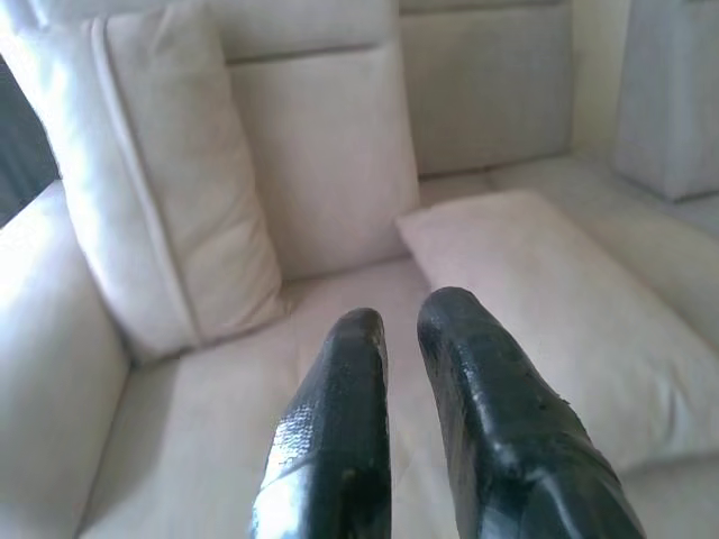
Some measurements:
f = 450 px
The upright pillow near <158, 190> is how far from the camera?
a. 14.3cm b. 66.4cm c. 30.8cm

b.

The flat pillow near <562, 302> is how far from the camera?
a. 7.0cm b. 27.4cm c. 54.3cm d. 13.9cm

c.

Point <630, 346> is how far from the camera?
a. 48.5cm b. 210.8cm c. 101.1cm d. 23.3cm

a.

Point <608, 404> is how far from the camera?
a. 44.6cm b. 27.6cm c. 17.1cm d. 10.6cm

a.

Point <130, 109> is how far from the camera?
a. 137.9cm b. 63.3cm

b.

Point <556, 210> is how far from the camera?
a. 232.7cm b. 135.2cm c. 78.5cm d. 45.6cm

c.

